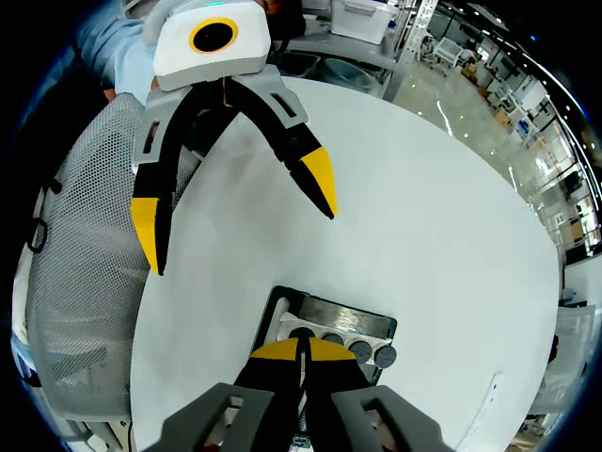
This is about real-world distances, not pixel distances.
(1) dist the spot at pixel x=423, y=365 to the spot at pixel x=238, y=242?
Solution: 26.6 centimeters
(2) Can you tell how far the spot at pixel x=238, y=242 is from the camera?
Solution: 20.3 centimeters
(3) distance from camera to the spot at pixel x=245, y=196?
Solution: 21.9 centimeters
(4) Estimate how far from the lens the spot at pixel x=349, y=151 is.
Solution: 24.7 centimeters
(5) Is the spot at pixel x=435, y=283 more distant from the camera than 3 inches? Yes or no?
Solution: yes
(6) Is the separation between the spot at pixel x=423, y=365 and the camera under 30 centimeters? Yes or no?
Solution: yes
